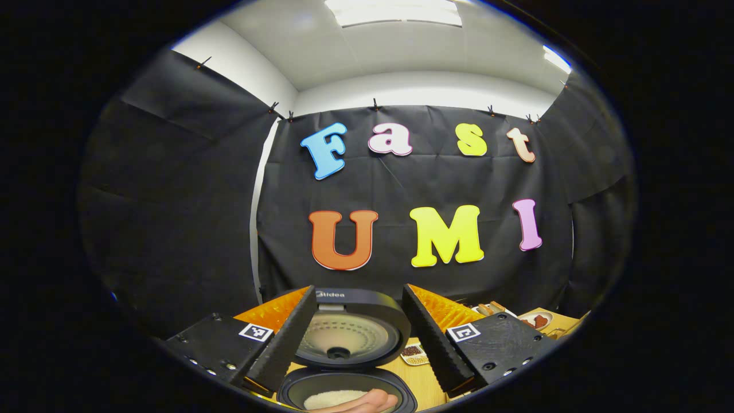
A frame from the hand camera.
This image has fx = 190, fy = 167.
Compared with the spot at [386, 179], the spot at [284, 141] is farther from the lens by 12.2 cm.
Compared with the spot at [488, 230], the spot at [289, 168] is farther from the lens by 19.6 cm.
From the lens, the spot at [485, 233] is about 67.8 cm away.
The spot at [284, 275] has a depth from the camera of 71.1 cm.
